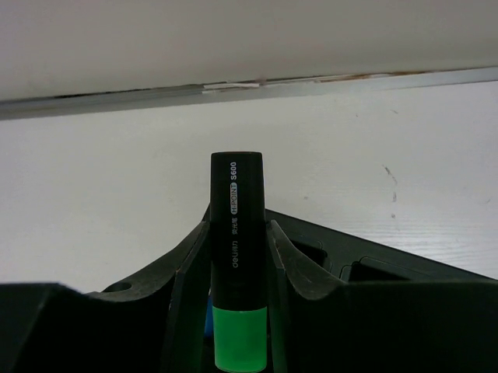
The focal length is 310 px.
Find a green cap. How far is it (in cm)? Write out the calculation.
Position in the image: (239, 329)
Edges: (214, 339), (266, 339)
Apparent size = 266 - 214 = 52 px
True size ≈ 2.3 cm
Depth = focal length × true size / apparent size = 310 × 2.3 / 52 = 13.7 cm
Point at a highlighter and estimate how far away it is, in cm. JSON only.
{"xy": [237, 190], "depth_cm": 13.8}
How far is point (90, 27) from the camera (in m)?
0.372
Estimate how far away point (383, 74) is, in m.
0.416
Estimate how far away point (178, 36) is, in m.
0.380
